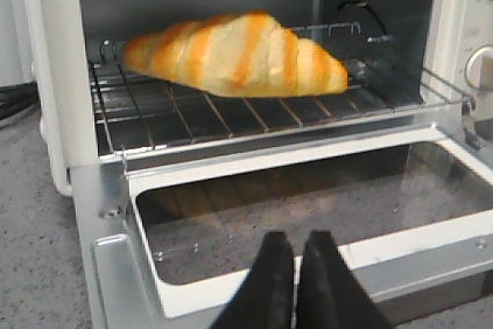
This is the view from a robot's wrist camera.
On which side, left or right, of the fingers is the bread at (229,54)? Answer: Left
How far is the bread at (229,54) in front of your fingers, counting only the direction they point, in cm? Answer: 25 cm
